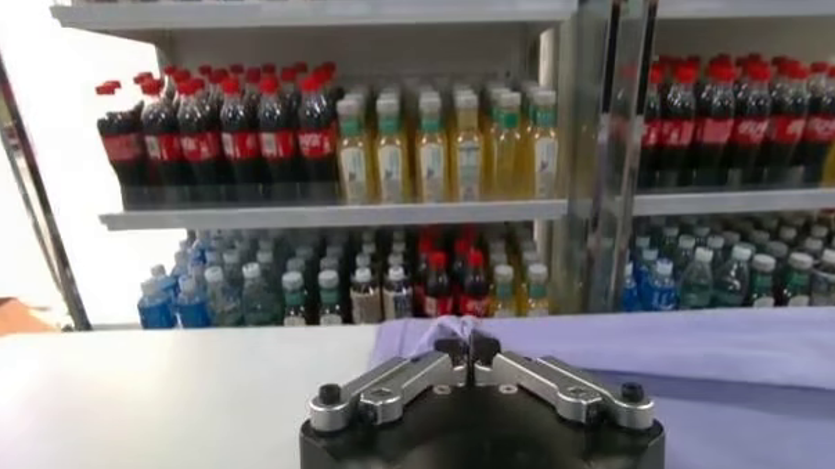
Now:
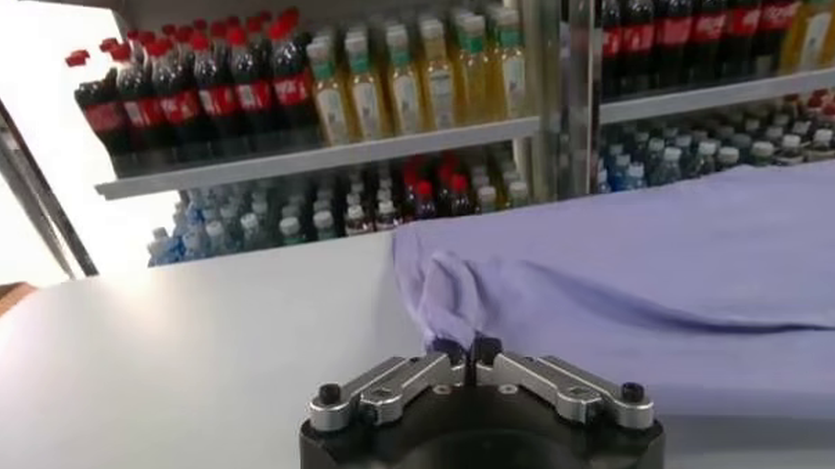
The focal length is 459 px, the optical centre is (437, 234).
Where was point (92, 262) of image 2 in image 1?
[79, 295]
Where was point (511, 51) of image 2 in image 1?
[545, 132]
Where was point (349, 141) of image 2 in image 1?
[367, 202]
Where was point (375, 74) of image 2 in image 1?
[403, 137]
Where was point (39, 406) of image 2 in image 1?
out of view
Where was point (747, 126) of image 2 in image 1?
[782, 233]
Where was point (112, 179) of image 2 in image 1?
[119, 210]
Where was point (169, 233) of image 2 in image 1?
[167, 271]
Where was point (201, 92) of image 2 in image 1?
[224, 134]
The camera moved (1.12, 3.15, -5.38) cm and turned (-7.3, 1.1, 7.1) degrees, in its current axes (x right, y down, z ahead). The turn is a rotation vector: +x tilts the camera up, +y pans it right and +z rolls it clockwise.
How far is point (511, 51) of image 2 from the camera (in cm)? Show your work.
Match in image 1: (545, 132)
Lens distortion: small
Without the rotation = (545, 132) rotated by (7.3, -1.1, -7.1) degrees = (522, 56)
Disparity in x = 522 - 511 = 11 px
Pixels from centre = 522 - 437 = 85 px
Depth = (focal length * move right - pixels from centre * move ahead) / disparity = (459 * 1.12 - 85 * (-5.38)) / 11 = (514.08 - (-457.3)) / 11 = 971.38 / 11 = 88.3 cm
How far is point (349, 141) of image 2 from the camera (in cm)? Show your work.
Match in image 1: (367, 202)
Lens distortion: small
Without the rotation = (367, 202) rotated by (7.3, -1.1, -7.1) degrees = (350, 152)
Disparity in y = 152 - 141 = 11 px
Pixels from centre = 152 - 234 = -82 px
Depth = (focal length * move down - pixels from centre * move ahead) / disparity = (459 * 3.15 - (-82) * (-5.38)) / 11 = (1445.85 - 441.16) / 11 = 1004.69 / 11 = 91.3 cm
